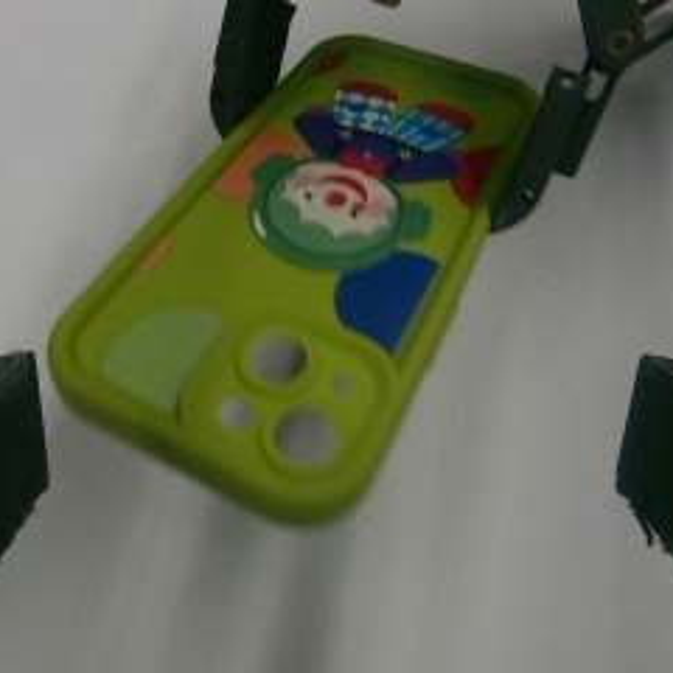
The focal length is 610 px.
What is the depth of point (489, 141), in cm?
17.2
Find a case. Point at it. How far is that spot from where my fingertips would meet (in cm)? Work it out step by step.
Where the fingertips would meet: at (329, 377), depth ≈ 11.4 cm
Case: at (301, 281), depth ≈ 14.2 cm
Forward = object depth − fingertip depth = 14.2 − 11.4 = 2.8 cm
Right of the fingertips ≈ -0.4 cm
Down from the fingertips ≈ -2.0 cm
Distance = √(forward² + right² + down²) = √(2.8² + (-0.4)² + (-2.0)²) = 3.5 cm
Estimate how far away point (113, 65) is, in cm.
30.4
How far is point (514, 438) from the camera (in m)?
0.209
